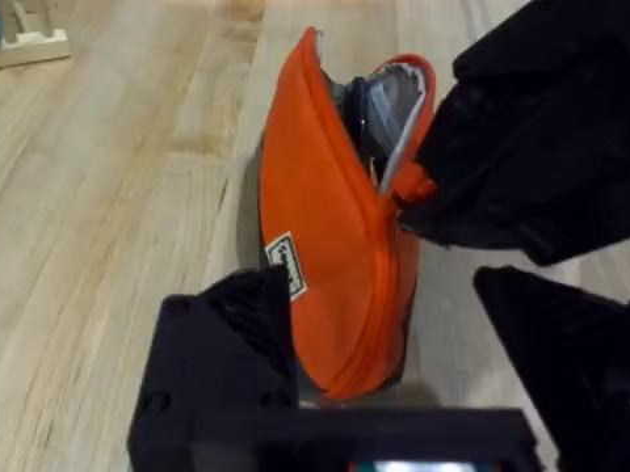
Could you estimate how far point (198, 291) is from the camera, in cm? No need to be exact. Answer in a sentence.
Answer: From where the picture was taken, point (198, 291) is about 28 cm away.
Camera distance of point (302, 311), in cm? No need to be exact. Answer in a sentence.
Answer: The estimated depth of point (302, 311) from the camera is 24 cm.
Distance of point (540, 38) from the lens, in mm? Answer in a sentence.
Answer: Relative to the camera, point (540, 38) sits at a depth of 167 mm.
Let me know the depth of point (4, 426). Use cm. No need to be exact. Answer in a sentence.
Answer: Measured from the camera, point (4, 426) is 21 cm away.
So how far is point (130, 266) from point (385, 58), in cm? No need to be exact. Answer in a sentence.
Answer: The estimated distance from point (385, 58) to point (130, 266) is 32 cm.
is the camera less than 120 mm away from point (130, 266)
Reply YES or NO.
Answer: NO
